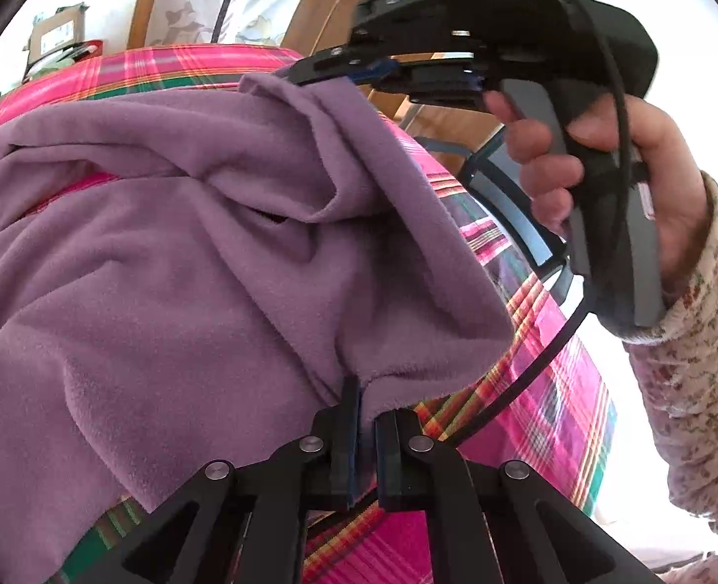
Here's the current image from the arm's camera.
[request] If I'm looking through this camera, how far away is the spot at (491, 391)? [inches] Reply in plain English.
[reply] The camera sees the spot at (491, 391) at a depth of 6.8 inches.
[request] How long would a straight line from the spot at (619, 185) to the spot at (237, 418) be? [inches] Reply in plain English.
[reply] The distance of the spot at (619, 185) from the spot at (237, 418) is about 6.9 inches.
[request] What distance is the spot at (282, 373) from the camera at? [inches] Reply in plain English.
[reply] The z-distance from the camera to the spot at (282, 373) is 4.7 inches.
